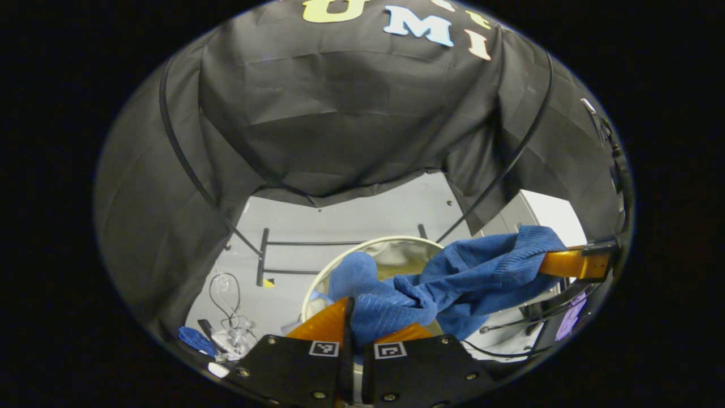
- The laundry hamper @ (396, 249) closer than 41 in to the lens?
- Yes.
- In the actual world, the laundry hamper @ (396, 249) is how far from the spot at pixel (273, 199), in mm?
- Around 817 mm.
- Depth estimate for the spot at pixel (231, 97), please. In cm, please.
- Around 51.4 cm.
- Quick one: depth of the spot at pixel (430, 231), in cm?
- Around 100.9 cm.
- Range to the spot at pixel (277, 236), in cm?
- Around 83.4 cm.
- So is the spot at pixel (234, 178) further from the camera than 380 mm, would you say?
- Yes.
